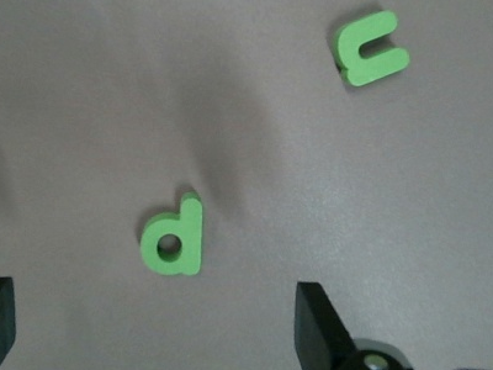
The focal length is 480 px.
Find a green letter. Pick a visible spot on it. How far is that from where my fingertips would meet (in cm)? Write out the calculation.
Where the fingertips would meet: at (156, 304), depth ≈ 16.4 cm
Green letter: at (184, 226), depth ≈ 19.5 cm
Ahead = object depth - fingertip depth = 19.5 - 16.4 = 3.1 cm
Right of the fingertips ≈ 0.9 cm
Down from the fingertips ≈ -2.0 cm
Total distance = √(ahead² + right² + down²) = √(3.1² + 0.9² + (-2.0)²) = 3.8 cm
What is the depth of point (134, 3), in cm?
18.5
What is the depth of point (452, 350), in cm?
21.0
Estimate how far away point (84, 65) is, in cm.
18.9
